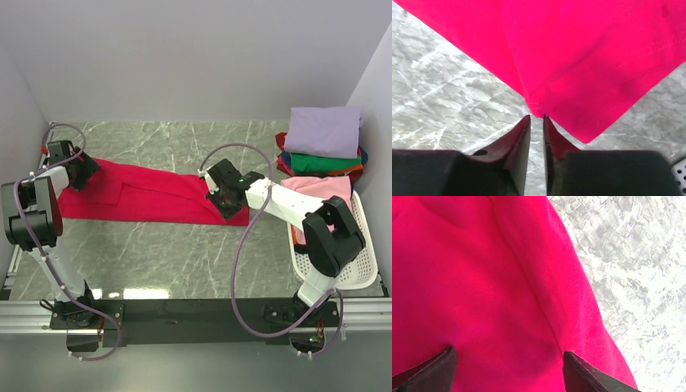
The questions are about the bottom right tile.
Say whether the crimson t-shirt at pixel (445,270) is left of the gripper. Yes
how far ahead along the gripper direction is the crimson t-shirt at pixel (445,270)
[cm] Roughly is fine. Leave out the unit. 3
